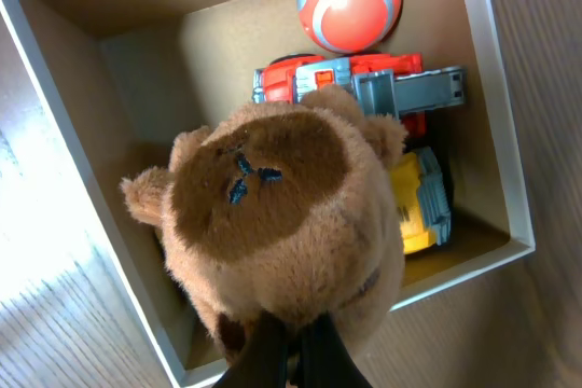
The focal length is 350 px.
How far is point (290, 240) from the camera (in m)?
0.08
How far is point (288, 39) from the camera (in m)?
0.24
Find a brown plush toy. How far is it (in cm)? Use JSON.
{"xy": [269, 205], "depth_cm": 9.0}
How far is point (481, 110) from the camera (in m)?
0.18
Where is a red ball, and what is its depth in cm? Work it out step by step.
Position in the image: (346, 25)
Edges: (303, 26), (391, 26)
Size in pixels = 391 - 303 = 88 px
True size ≈ 4.9 cm
Distance from the camera = focal length · true size / size in pixels = 350 · 4.9 / 88 = 19.5 cm
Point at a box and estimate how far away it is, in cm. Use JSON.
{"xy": [140, 65], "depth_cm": 22.5}
